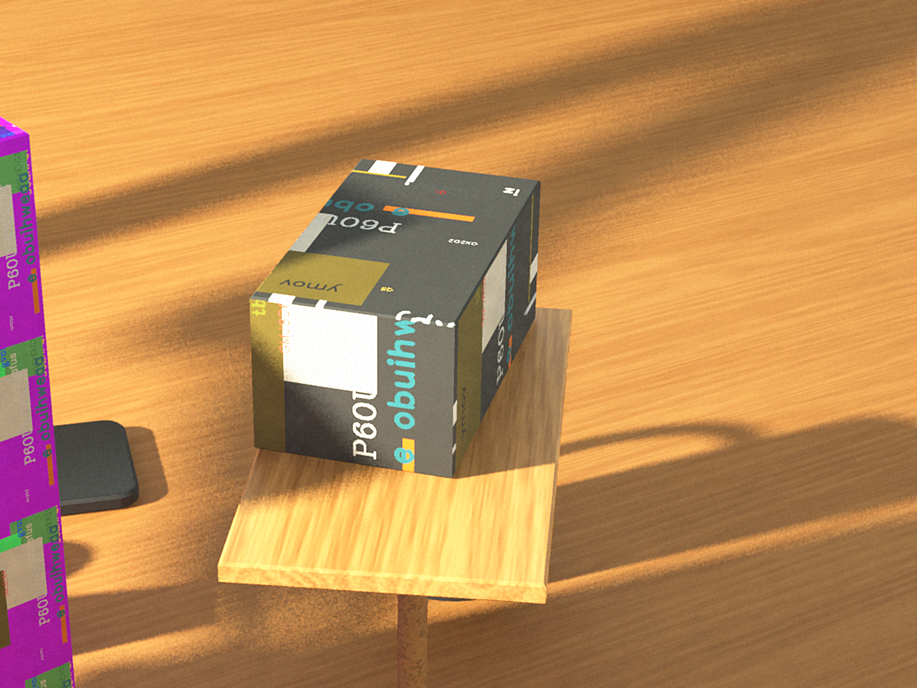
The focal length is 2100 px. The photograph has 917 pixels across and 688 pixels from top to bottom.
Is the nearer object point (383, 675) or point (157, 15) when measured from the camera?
point (383, 675)

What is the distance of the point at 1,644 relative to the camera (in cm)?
77.5

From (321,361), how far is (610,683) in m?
0.243

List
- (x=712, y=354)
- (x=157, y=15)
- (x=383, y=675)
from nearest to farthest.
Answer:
1. (x=383, y=675)
2. (x=712, y=354)
3. (x=157, y=15)

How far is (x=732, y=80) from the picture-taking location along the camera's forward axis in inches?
59.86

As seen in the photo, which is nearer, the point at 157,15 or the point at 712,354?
the point at 712,354

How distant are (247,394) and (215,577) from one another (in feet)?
0.556

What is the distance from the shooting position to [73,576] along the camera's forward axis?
0.948 m

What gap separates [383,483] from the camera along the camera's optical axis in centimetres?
72.3

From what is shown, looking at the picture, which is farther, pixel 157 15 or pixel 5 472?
pixel 157 15

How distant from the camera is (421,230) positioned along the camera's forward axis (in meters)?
0.763

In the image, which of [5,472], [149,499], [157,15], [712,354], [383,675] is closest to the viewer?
[5,472]

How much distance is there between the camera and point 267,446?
2.427ft

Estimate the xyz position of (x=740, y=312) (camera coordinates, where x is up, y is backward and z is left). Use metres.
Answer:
(0.018, -1.194, -0.160)

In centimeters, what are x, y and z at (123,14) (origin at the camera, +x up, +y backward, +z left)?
(25.5, -162.4, 25.9)

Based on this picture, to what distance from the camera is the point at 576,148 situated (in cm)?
140.2

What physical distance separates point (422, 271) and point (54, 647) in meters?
0.206

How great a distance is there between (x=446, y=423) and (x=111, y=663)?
0.251 metres

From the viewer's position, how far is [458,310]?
0.707 meters

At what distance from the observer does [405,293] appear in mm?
717

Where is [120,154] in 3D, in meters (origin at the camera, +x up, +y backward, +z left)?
(0.125, -1.380, 0.222)

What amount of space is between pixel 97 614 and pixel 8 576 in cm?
16.2

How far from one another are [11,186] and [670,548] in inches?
15.68
